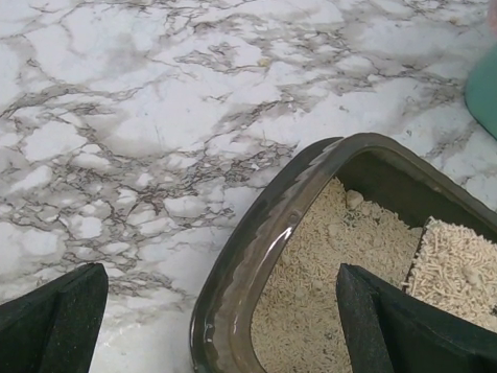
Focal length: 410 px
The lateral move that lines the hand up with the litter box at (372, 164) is 124 mm to the right.
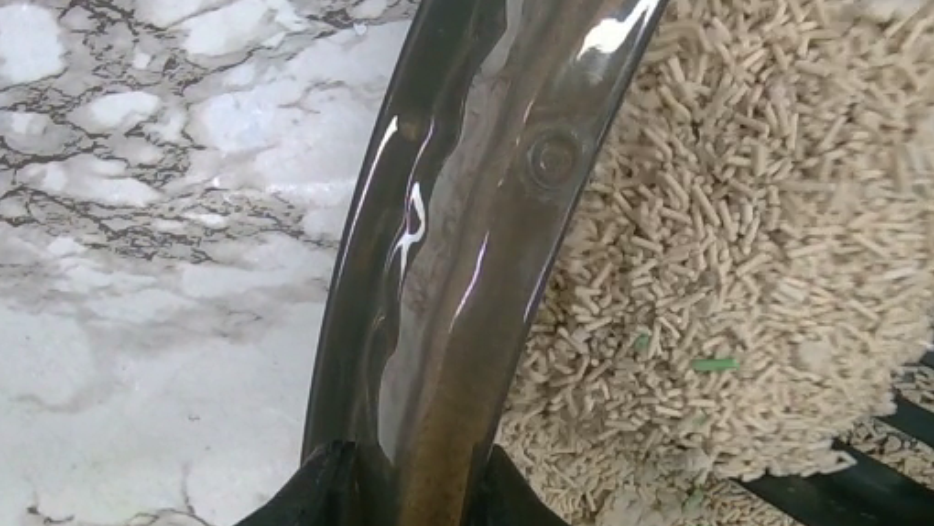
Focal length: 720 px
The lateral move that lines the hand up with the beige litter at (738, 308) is 87 mm to the right.
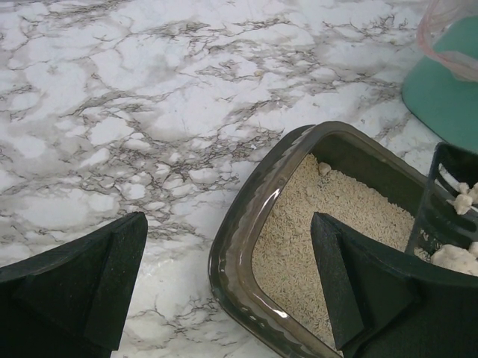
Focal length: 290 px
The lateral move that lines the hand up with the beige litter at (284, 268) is 61 mm to the right.
